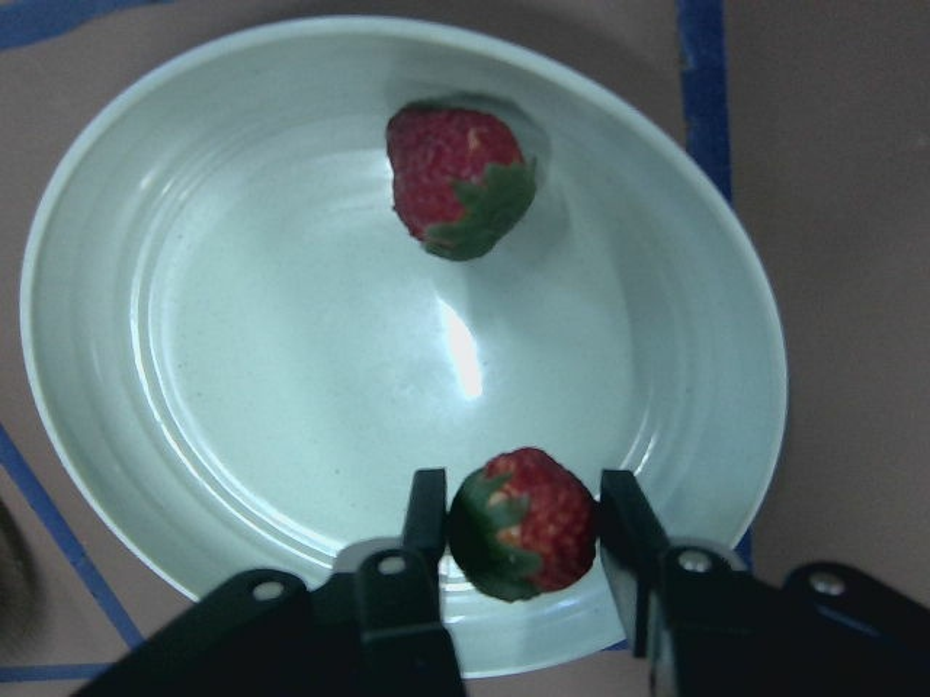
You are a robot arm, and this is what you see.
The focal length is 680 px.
width across the strawberry near (520,514) = 1.2 inches
